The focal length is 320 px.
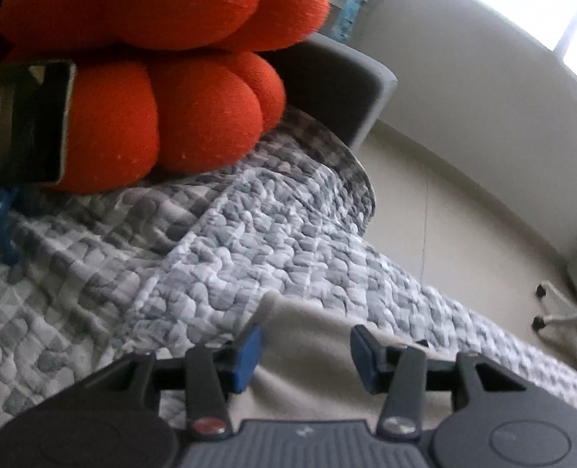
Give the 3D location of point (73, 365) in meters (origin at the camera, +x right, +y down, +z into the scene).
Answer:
(-0.123, 0.072, 0.142)

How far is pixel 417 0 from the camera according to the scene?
4.461 feet

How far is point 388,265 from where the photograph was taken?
306 mm

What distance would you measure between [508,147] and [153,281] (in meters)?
2.063

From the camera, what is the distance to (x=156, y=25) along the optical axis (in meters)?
0.178

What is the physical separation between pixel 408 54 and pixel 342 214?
1.628 meters

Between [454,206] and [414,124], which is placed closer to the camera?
[454,206]

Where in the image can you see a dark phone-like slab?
[13, 119]

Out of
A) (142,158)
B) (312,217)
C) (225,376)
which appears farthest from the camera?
(312,217)

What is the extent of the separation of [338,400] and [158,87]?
26.1cm

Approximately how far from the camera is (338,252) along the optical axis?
284mm

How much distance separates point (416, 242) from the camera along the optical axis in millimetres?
1166

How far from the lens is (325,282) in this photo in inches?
9.54

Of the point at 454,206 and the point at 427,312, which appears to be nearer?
the point at 427,312

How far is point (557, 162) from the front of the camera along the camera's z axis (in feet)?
4.795

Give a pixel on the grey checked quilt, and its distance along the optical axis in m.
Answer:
[229, 245], 0.241 m

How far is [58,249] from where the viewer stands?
0.176 meters

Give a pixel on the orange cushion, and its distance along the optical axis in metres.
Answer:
(147,94), 0.226 metres

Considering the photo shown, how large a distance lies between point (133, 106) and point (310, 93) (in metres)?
0.278

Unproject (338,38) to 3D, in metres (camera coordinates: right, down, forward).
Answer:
(0.220, -0.921, 1.303)
